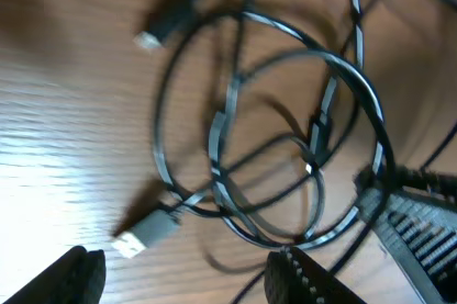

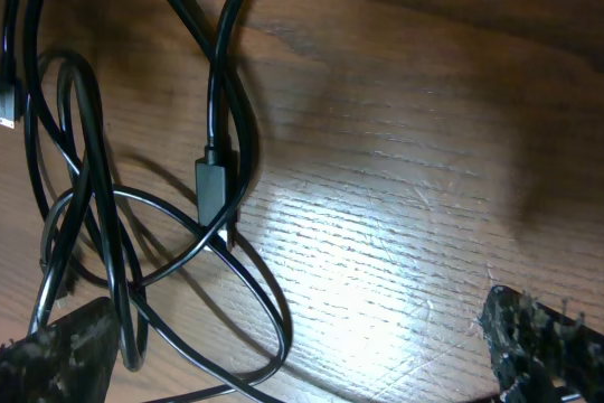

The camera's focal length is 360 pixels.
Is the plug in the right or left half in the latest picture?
Left.
